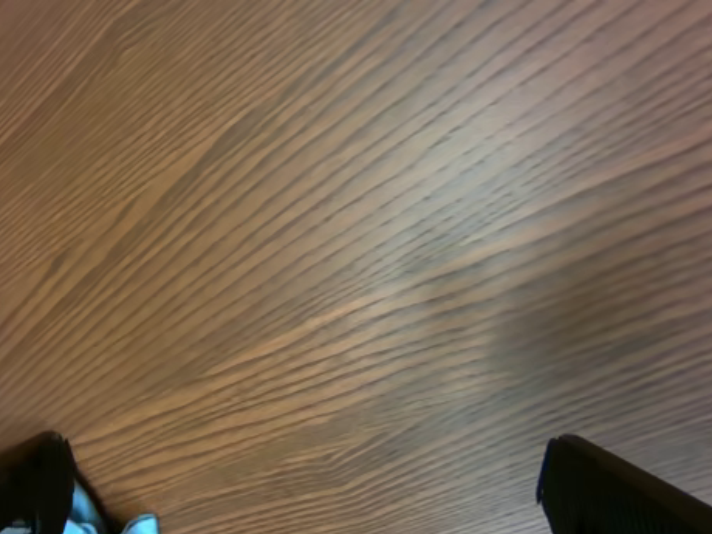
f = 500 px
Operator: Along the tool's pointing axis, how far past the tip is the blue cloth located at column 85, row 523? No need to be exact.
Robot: 17 centimeters
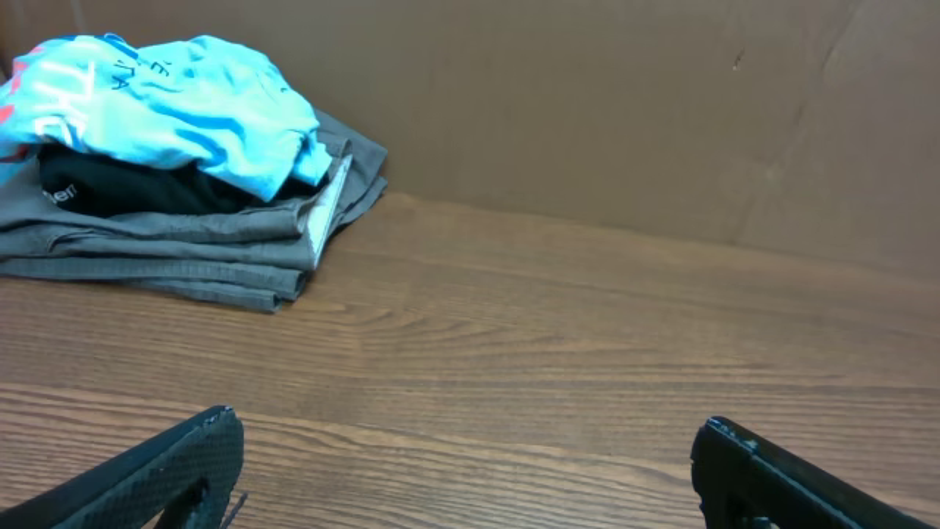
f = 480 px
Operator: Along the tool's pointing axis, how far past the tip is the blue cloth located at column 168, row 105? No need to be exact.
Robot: 32 centimeters
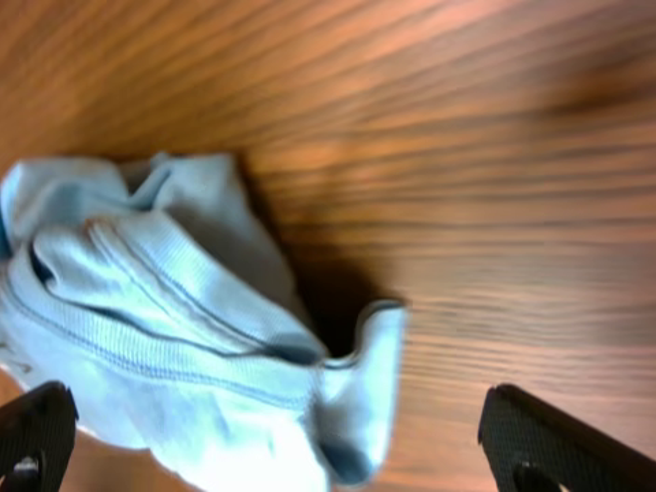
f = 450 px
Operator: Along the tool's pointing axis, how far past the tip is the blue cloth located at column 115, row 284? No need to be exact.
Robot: 6 centimeters
